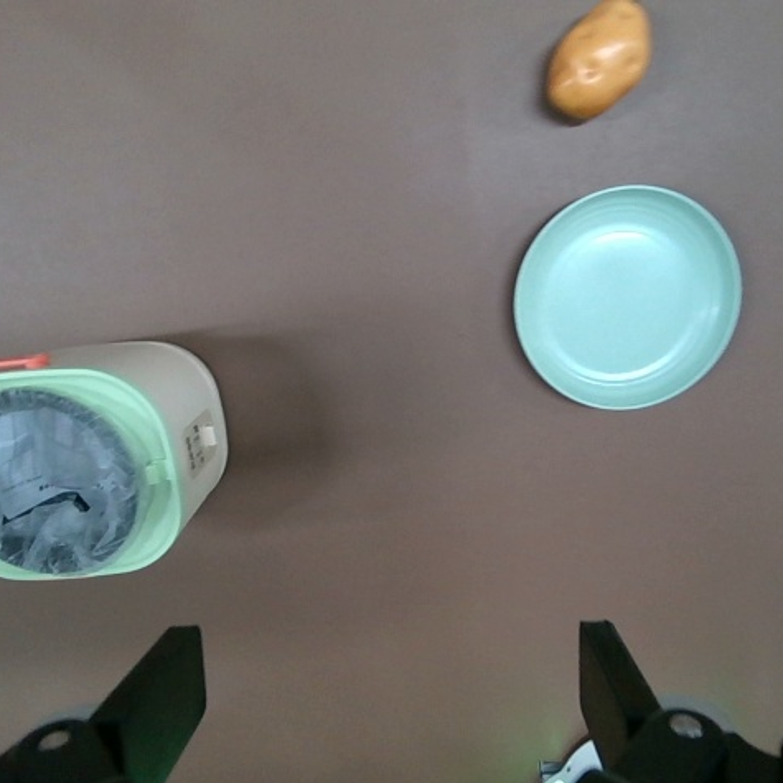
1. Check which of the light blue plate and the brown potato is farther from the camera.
light blue plate
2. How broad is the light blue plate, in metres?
0.199
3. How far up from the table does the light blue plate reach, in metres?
0.018
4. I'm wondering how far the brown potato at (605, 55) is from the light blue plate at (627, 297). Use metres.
0.201
